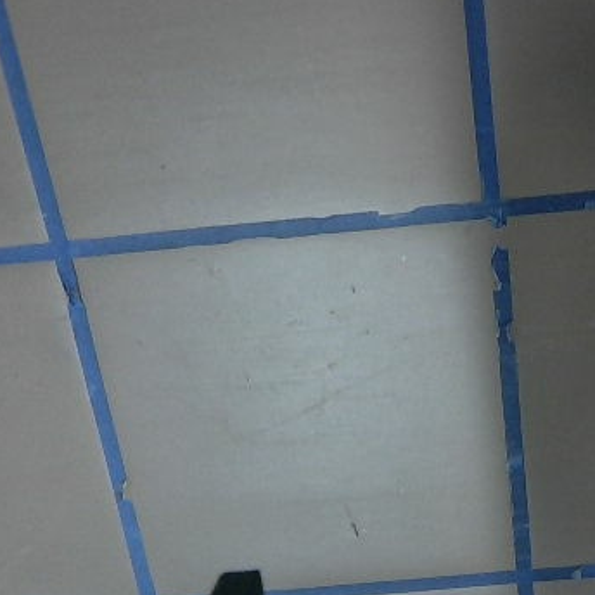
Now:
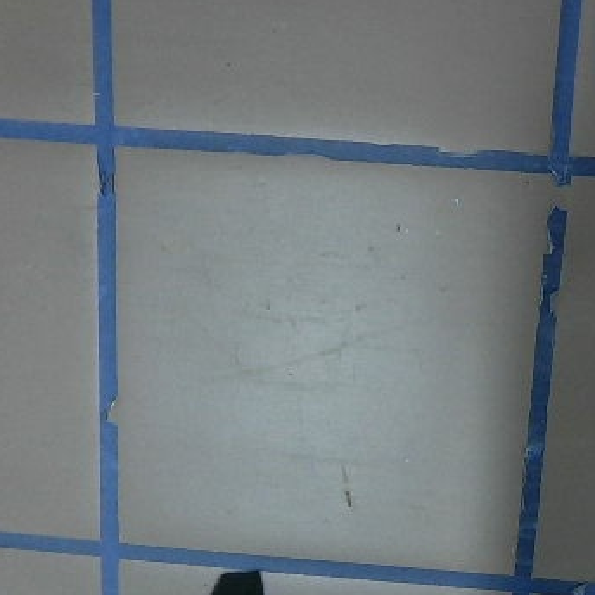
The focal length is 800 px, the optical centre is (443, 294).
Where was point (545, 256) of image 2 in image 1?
[495, 293]
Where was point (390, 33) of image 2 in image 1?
[310, 113]
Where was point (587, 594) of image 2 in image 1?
[584, 574]
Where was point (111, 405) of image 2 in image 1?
[123, 485]
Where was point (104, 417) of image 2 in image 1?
[119, 497]
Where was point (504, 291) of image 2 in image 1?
[462, 330]
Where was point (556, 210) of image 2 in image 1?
[497, 250]
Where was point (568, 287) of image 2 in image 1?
[521, 317]
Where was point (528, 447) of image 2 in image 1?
[509, 461]
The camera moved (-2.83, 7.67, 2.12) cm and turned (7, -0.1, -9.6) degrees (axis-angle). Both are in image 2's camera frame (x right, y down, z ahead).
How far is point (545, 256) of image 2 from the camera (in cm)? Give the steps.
In image 1: (495, 293)
Lens distortion: small
With the camera's turn undone = (495, 293) rotated by (-7, 0.1, 9.6) degrees = (488, 400)
Disparity in y = 400 - 256 = 144 px
Pixels from centre = 400 - 294 = 106 px
Depth = (focal length · move down - pixels from centre · move ahead) / disparity = (800 · 7.67 - 106 · 2.12) / 144 = (6136 - 224.72) / 144 = 5911.28 / 144 = 41.1 cm
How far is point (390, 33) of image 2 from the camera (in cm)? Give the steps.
In image 1: (310, 113)
Lens distortion: small
With the camera's turn undone = (310, 113) rotated by (-7, 0.1, 9.6) degrees = (338, 194)
Disparity in y = 194 - 33 = 161 px
Pixels from centre = 194 - 294 = -100 px
Depth = (focal length · move down - pixels from centre · move ahead) / disparity = (800 · 7.67 - (-100) · 2.12) / 161 = (6136 - (-212)) / 161 = 6348 / 161 = 39.4 cm
